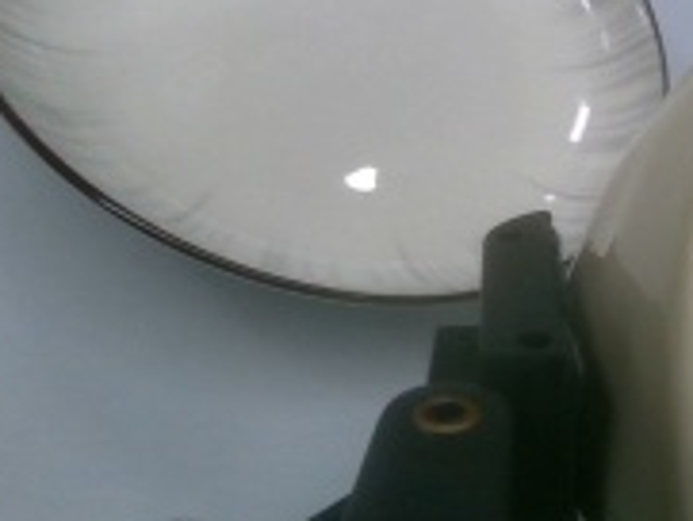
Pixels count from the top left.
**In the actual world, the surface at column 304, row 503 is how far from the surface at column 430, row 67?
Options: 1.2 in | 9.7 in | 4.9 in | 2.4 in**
4.9 in

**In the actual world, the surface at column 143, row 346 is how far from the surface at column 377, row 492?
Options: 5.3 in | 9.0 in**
5.3 in

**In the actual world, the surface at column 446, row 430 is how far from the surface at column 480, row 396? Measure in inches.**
0.2 in.

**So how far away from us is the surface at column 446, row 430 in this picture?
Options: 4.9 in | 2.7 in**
2.7 in

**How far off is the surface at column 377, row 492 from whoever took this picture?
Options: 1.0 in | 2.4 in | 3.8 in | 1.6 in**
2.4 in

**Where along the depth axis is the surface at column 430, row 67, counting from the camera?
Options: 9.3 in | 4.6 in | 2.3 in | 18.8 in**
9.3 in

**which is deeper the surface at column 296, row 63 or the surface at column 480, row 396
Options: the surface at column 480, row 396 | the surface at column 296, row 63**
the surface at column 296, row 63

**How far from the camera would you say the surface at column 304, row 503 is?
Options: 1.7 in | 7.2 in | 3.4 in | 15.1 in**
7.2 in

